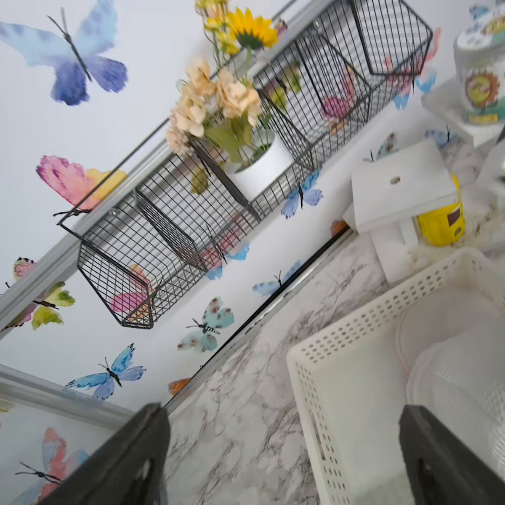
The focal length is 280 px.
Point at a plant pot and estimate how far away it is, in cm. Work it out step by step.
Location: (253, 177)
Edge pixels: (235, 185), (284, 144)
Apparent span = sqrt((284 - 235)^2 + (185 - 144)^2) = 64 px
True span: about 8.3 cm
Distance = focal length * true span / apparent span = 280 * 8.3 / 64 = 36.3 cm
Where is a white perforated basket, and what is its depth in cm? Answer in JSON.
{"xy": [349, 379], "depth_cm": 48.4}
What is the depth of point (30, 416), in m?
0.516
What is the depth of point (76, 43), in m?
0.369
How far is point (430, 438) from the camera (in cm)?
7.7
